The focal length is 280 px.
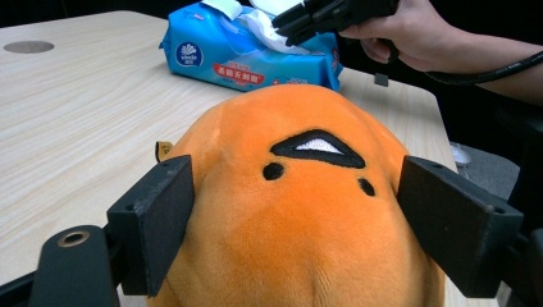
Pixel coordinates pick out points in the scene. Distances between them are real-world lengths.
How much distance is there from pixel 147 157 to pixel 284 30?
0.601ft

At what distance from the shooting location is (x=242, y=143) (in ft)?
0.300

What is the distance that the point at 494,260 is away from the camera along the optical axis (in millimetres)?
65

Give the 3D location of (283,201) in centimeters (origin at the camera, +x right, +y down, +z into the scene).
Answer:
(0.3, 1.3, 7.8)

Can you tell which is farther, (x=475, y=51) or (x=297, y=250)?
(x=475, y=51)

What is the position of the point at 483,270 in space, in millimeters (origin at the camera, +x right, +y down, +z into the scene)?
(51, 28, 66)

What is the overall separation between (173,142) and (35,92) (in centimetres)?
15.7

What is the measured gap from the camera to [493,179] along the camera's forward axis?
1418 millimetres

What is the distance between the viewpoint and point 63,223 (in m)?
0.163

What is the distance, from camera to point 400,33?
0.943ft

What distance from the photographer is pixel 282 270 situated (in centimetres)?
7.0

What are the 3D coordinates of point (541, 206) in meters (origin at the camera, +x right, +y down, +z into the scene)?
(0.309, 0.061, 0.317)

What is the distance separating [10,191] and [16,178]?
12 mm

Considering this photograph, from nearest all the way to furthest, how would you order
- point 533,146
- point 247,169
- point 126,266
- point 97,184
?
point 126,266
point 247,169
point 97,184
point 533,146

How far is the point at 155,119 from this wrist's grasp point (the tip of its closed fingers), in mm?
194

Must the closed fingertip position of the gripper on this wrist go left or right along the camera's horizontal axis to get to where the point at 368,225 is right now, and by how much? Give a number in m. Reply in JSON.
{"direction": "right", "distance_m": 0.017}

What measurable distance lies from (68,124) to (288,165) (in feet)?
0.777

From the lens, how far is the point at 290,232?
0.074 meters

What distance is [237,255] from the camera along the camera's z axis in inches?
2.92

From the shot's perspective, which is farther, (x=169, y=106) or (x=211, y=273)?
(x=169, y=106)

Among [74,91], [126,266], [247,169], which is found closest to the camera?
[126,266]

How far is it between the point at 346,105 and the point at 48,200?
0.188 metres

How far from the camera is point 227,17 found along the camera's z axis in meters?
0.309

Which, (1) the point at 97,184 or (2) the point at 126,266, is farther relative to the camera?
(1) the point at 97,184

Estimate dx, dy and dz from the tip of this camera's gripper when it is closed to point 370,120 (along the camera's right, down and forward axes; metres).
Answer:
(0.032, -0.021, 0.003)

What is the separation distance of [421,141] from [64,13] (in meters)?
1.561

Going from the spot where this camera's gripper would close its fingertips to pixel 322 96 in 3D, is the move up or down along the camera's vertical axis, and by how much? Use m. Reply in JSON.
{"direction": "up", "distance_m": 0.030}
